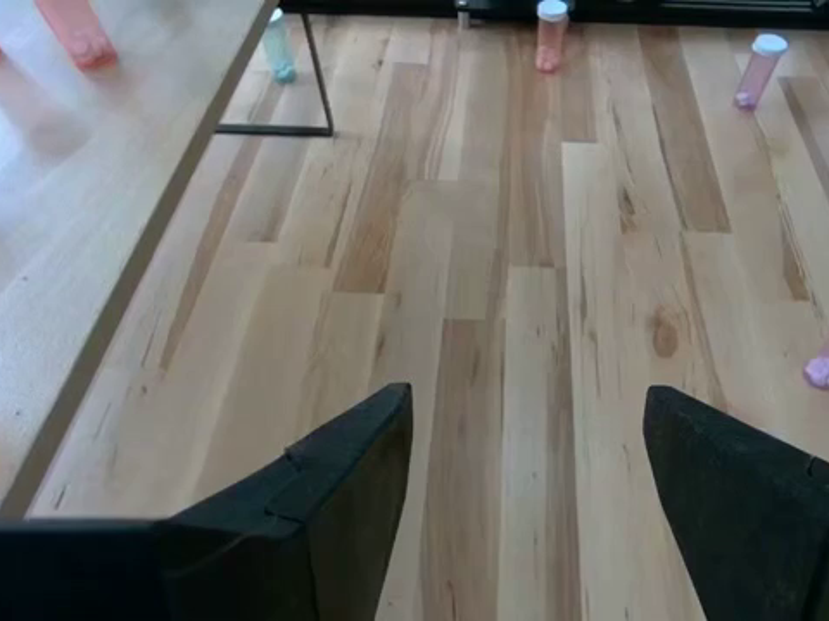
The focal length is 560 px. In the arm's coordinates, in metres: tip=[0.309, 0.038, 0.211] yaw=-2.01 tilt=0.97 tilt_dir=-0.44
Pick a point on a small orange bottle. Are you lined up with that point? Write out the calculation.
Small orange bottle: pixel (95, 50)
Where the gripper would land if lowered vertically: (510, 602)
Gap right in the picture ≈ -0.225 m
Gap up in the picture ≈ 0.247 m
Picture right, in the arm's axes = (cos(yaw), sin(yaw)) = (cos(-2.01), sin(-2.01)) = (-0.425, -0.905)
Picture up, in the arm's axes = (-sin(yaw), cos(yaw)) = (0.905, -0.425)
Move = gap right · picture right + gap up · picture up = -0.225 · (-0.425, -0.905) + 0.247 · (0.905, -0.425) = (0.319, 0.099) m
Target = tip + move = (0.309, 0.038) + (0.319, 0.099) = (0.628, 0.137) m
Distance to move = √(0.319² + 0.099²) = 0.334 m
Lined up (within 0.02 m)? 0.334 ≥ 0.02, so no
